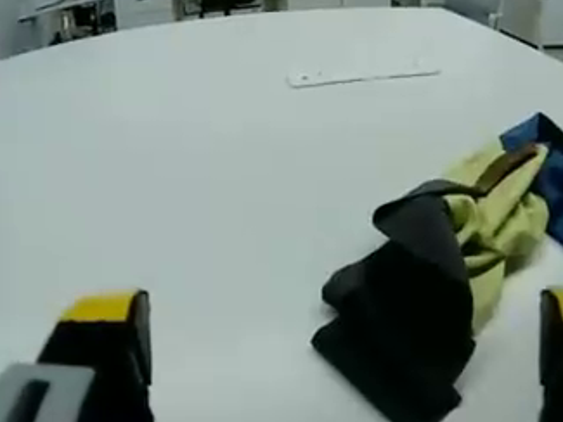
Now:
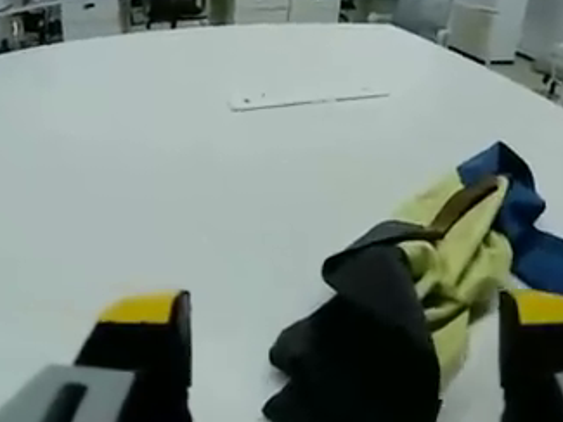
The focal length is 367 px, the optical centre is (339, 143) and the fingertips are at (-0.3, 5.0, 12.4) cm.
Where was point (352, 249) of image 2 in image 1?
[400, 199]
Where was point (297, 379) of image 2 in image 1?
[344, 315]
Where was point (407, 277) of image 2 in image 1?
[449, 226]
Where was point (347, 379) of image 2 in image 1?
[391, 314]
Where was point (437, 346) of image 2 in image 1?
[473, 290]
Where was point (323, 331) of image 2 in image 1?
[372, 272]
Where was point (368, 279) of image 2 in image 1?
[413, 225]
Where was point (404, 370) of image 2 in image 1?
[442, 308]
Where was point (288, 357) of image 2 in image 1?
[341, 292]
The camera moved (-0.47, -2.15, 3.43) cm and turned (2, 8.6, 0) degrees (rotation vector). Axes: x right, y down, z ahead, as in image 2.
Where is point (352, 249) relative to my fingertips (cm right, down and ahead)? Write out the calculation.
Match in image 1: (400, 199)
Lens distortion: small
Corrected for the turn = (400, 199) rotated by (-2, -8.6, 0) degrees = (345, 211)
Parallax in y = 211 - 249 = -38 px
Pixels from centre = 211 - 143 = 68 px
Depth = (focal length × move down - pixels from centre × move ahead) / parallax = (367 × (-2.15) - 68 × 3.43) / (-38) = (-789.05 - 233.24) / (-38) = -1022.29 / (-38) = 26.9 cm
Right of the camera ≈ 0.9 cm
Down from the camera ≈ 7.9 cm
Offset = (right, down, depth) - fingertips = (0.9, 7.9, 26.9) - (-0.3, 5.0, 12.4) = (1.2, 2.9, 14.5) cm
Between the fingers? no
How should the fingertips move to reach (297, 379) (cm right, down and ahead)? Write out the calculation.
Match in image 1: (344, 315)
Lens distortion: too large to triangulate
Depth ≈ 19.3 cm
Right of the camera ≈ -2.7 cm
Down from the camera ≈ 14.7 cm
Offset = (right, down, depth) - fingertips = (-2.7, 14.7, 19.3) - (-0.3, 5.0, 12.4) = (-2.4, 9.7, 6.9) cm
Between the fingers? no
